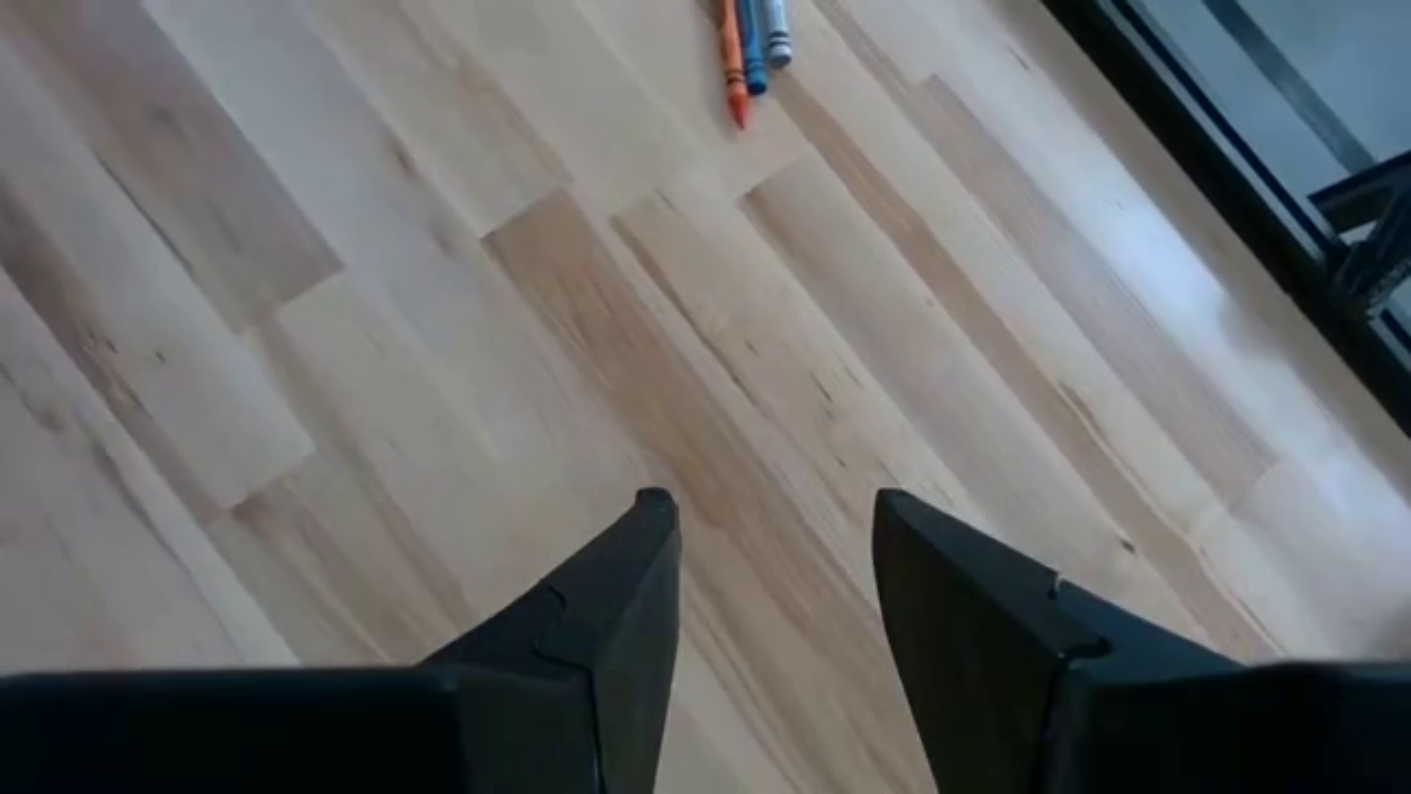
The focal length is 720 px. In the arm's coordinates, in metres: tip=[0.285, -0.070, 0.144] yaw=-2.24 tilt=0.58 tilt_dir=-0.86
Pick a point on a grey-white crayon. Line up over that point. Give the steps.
Grey-white crayon: pixel (785, 56)
Going straight down, the gripper lands at: (695, 533)
Gap right in the image ≈ 0.036 m
Gap up in the image ≈ 0.195 m
Image right, in the arm's axes = (cos(yaw), sin(yaw)) = (cos(-2.24), sin(-2.24)) = (-0.620, -0.784)
Image up, in the arm's axes = (-sin(yaw), cos(yaw)) = (0.784, -0.620)
Move = gap right * image right + gap up * image up = 0.036 * (-0.620, -0.784) + 0.195 * (0.784, -0.620) = (0.131, -0.149) m
Target = tip + move = (0.285, -0.070) + (0.131, -0.149) = (0.416, -0.219) m
Distance to move = sqrt(0.131^2 + (-0.149)^2) = 0.198 m
Already lined up (within 0.02 m)? 0.198 >= 0.02, so no
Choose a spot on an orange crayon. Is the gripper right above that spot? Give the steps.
Orange crayon: pixel (737, 95)
Going straight down, the gripper lands at: (695, 533)
Gap right in the image ≈ 0.015 m
Gap up in the image ≈ 0.175 m
Image right, in the arm's axes = (cos(yaw), sin(yaw)) = (cos(-2.24), sin(-2.24)) = (-0.620, -0.784)
Image up, in the arm's axes = (-sin(yaw), cos(yaw)) = (0.784, -0.620)
Move = gap right * image right + gap up * image up = 0.015 * (-0.620, -0.784) + 0.175 * (0.784, -0.620) = (0.128, -0.120) m
Target = tip + move = (0.285, -0.070) + (0.128, -0.120) = (0.413, -0.190) m
Distance to move = sqrt(0.128^2 + (-0.120)^2) = 0.175 m
Lined up (within 0.02 m)? 0.175 >= 0.02, so no
